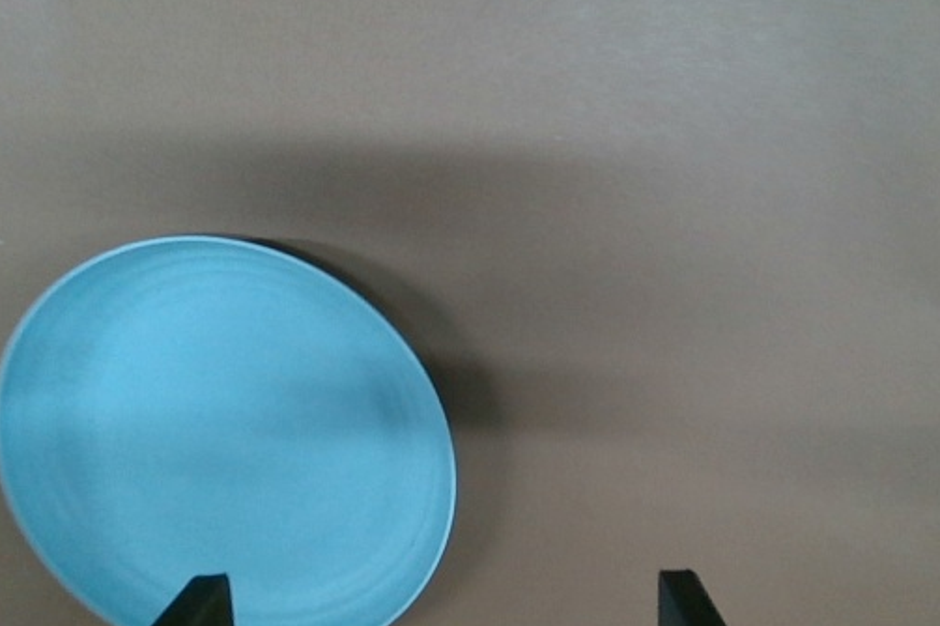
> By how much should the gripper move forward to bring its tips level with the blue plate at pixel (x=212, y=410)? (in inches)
6.2
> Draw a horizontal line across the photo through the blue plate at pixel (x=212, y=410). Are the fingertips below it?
yes
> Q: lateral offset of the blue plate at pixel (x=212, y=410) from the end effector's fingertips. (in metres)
left by 0.113
